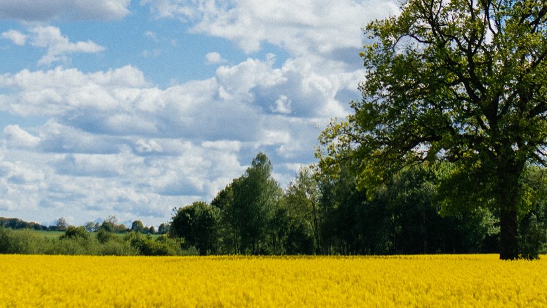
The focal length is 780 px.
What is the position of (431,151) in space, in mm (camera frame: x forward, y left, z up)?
(25680, -5233, 91)

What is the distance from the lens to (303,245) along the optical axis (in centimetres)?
7911

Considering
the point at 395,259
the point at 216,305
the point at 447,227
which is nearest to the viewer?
the point at 216,305

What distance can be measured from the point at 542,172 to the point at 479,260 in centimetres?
562

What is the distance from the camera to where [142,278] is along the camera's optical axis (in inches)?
570

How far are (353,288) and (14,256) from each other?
14942 millimetres

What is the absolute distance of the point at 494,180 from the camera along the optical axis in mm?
24703

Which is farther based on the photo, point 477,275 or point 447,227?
point 447,227

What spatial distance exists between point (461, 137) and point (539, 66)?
336 cm

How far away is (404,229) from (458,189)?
1804 inches

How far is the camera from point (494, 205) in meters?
52.4

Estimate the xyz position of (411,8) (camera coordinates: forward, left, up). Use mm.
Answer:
(26273, -4649, 4896)

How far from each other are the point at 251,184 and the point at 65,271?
189 feet

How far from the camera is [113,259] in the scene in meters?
23.6

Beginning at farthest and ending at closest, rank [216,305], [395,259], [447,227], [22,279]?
1. [447,227]
2. [395,259]
3. [22,279]
4. [216,305]

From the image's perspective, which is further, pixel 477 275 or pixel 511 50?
pixel 511 50

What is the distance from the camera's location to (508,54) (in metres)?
24.7

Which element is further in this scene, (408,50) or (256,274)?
(408,50)

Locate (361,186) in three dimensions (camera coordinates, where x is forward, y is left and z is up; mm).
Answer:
(26041, -2960, -1108)

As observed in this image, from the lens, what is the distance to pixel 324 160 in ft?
86.8

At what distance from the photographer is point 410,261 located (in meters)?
22.2

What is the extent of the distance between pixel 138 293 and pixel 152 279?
90.7 inches

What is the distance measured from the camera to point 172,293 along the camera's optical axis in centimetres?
1191
